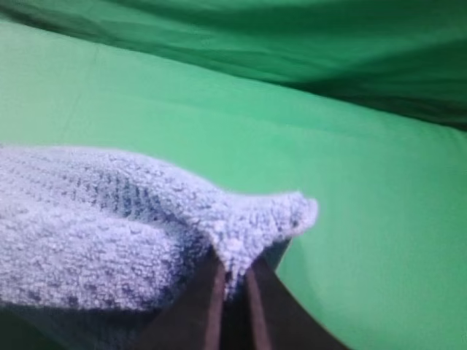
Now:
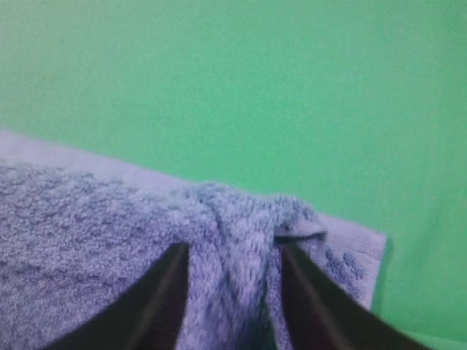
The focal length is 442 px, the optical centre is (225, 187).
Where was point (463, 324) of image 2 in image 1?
out of view
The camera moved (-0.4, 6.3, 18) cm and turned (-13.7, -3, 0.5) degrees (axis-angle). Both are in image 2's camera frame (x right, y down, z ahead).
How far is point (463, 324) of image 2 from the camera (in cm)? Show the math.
In image 1: out of view, so can't triangulate
Depth ≈ 24.9 cm
